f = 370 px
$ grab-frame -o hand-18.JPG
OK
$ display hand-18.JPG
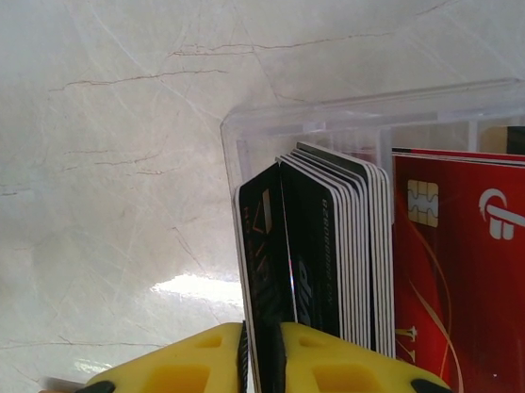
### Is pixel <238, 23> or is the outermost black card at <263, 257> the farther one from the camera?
pixel <238, 23>

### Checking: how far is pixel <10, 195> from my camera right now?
16.4 cm

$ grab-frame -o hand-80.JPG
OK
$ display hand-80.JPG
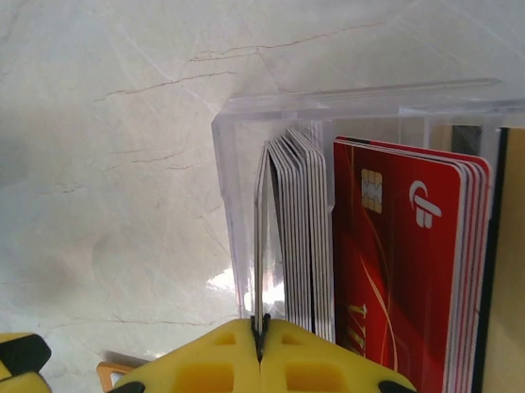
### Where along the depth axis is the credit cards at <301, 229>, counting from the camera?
10.5 cm

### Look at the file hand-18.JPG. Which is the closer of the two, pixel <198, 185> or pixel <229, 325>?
pixel <229, 325>

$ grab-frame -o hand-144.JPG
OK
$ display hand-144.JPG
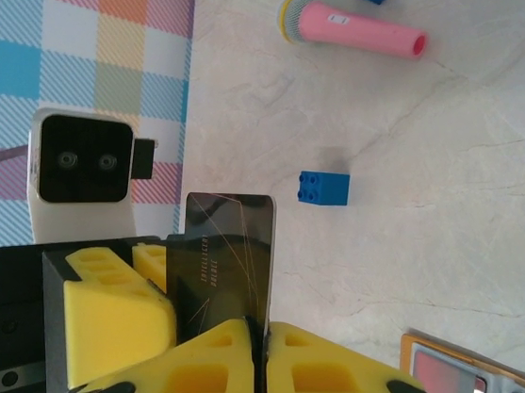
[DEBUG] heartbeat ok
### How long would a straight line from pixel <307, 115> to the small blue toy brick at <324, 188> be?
11.4 cm

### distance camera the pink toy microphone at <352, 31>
34.1 cm

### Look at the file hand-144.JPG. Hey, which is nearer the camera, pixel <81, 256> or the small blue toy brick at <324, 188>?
pixel <81, 256>

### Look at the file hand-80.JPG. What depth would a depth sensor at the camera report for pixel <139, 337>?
21.1 cm

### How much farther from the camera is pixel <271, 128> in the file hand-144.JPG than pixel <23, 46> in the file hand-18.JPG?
34.5 cm

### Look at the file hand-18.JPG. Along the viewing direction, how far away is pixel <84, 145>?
15.0 cm

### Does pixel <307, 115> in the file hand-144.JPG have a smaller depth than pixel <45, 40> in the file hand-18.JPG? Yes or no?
no

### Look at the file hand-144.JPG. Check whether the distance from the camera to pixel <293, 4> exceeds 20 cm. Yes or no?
yes

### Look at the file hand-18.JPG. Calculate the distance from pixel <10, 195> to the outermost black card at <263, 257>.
13.9 cm

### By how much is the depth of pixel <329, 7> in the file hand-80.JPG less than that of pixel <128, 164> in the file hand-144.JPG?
6.1 cm

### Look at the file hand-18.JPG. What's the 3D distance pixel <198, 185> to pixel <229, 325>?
7.2 cm

